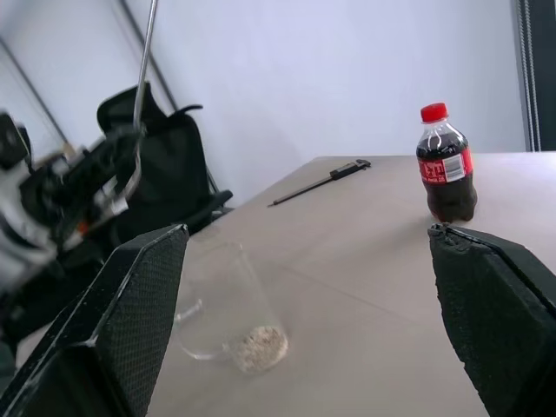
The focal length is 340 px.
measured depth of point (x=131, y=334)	6.4 centimeters.
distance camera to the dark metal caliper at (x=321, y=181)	73.8 centimeters.
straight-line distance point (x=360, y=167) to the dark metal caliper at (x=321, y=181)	8.7 centimeters.
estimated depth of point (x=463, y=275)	7.9 centimeters.
